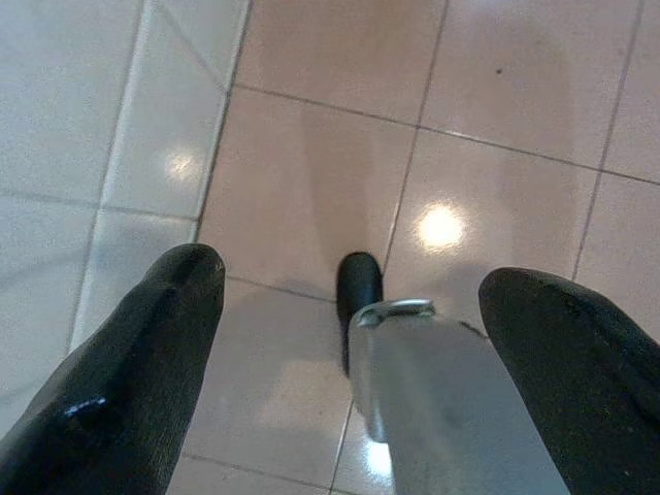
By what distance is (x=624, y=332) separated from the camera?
6.7cm

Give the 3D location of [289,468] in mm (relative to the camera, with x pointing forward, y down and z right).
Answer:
(627, 330, -66)

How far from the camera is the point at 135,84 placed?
1.241ft

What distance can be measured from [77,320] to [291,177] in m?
0.336

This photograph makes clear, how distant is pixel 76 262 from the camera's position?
36.2cm

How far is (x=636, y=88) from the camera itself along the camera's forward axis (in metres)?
0.615

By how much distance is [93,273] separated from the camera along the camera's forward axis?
387 millimetres

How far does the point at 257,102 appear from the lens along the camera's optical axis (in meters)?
0.616

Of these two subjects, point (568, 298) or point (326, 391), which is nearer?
point (568, 298)

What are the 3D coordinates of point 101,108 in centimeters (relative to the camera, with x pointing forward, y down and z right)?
(34.5, -11.3, -19.0)

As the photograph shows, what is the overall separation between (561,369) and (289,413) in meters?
0.604

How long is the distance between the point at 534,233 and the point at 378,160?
25.3cm

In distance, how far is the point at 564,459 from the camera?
0.076 m

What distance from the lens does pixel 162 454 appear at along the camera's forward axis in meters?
0.070

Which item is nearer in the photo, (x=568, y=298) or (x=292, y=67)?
(x=568, y=298)

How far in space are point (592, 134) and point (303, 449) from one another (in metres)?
0.628

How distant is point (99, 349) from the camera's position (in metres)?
0.063

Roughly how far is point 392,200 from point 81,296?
410 millimetres

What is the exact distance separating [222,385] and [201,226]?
0.780ft

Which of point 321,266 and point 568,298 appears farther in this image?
point 321,266

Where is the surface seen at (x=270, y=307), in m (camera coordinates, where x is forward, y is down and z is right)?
(0.626, 0.090, -0.093)
